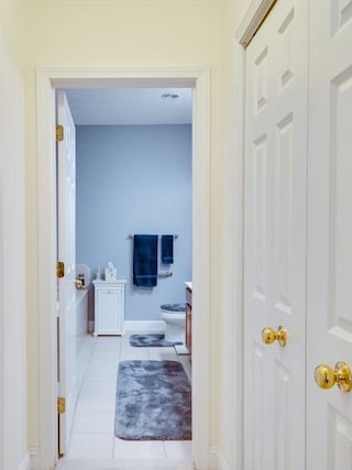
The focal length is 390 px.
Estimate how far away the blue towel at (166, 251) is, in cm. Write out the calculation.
Edges: (167, 234), (166, 264)
Actual size ≈ 39.2 cm
Size in pixels = √((167 − 166)² + (264 − 234)²) = 30 px
Depth = focal length × actual size / size in pixels = 390 × 39.2 / 30 = 509.6 cm
